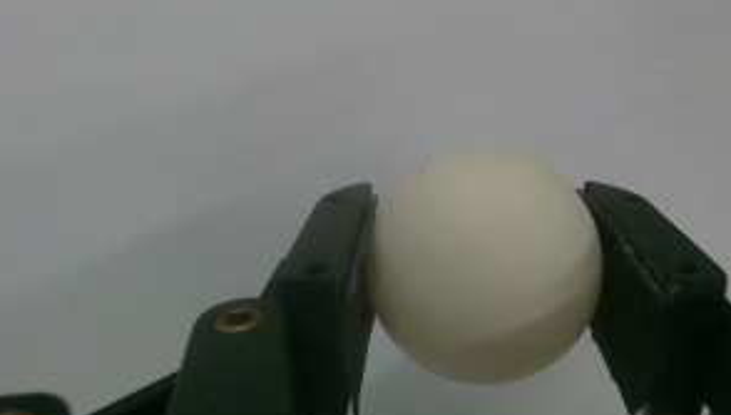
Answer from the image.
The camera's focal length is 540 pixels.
real distance pixel (123,272) to the small white ball near (483,264) = 12.3 centimeters
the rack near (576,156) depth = Rack not found
